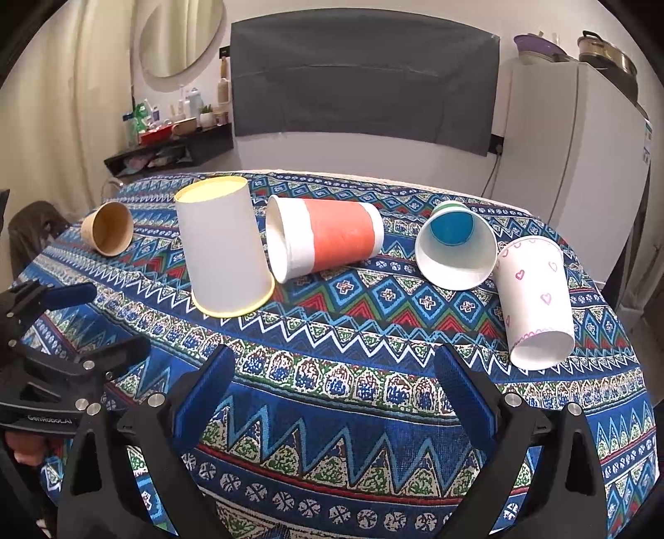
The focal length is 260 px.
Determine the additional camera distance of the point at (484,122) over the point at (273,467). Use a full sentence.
Seen from the camera, the point at (484,122) lies further off than the point at (273,467) by about 27.7 in.
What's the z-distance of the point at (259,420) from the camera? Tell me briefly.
The depth of the point at (259,420) is 5.0 in.
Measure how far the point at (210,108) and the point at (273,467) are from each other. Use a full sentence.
The actual distance between the point at (210,108) and the point at (273,467) is close to 53.6 in.
